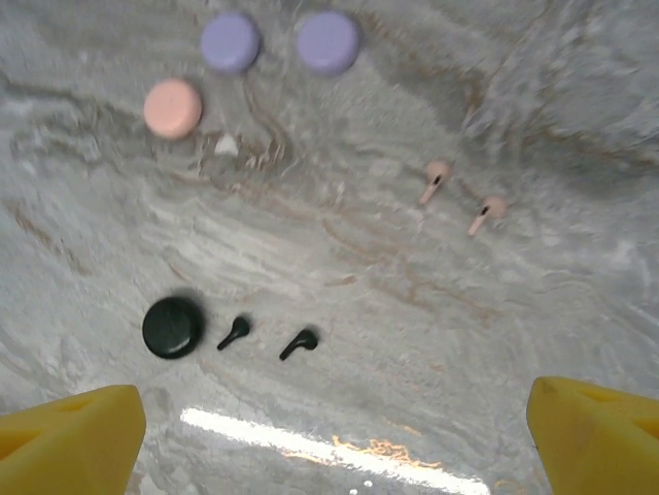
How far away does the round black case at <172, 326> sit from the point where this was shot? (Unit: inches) 12.1 inches
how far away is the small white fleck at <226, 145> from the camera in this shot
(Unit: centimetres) 33.5 centimetres
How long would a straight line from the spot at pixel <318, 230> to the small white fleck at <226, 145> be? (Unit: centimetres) 10.9 centimetres
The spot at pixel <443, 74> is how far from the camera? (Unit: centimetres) 30.4 centimetres
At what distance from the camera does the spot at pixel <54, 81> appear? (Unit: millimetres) 380 millimetres
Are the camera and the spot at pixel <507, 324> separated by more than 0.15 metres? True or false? true
